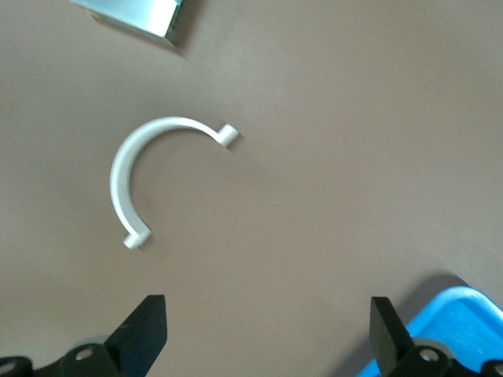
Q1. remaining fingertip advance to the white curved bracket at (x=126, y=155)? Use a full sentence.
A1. The approach-axis offset between the TCP and the white curved bracket at (x=126, y=155) is 0.276 m.

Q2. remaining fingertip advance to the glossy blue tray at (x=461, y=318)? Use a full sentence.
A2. The approach-axis offset between the TCP and the glossy blue tray at (x=461, y=318) is 0.236 m.

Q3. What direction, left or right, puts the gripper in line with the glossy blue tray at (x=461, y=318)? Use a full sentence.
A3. Relative to the gripper, the glossy blue tray at (x=461, y=318) is on the right.

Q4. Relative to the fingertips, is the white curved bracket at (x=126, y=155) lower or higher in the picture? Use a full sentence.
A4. In the picture, the white curved bracket at (x=126, y=155) appears higher than the fingertips.

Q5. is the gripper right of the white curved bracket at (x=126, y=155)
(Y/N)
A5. Y.

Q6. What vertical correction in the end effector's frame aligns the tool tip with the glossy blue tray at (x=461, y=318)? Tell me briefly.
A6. Shift 0.119 m down.

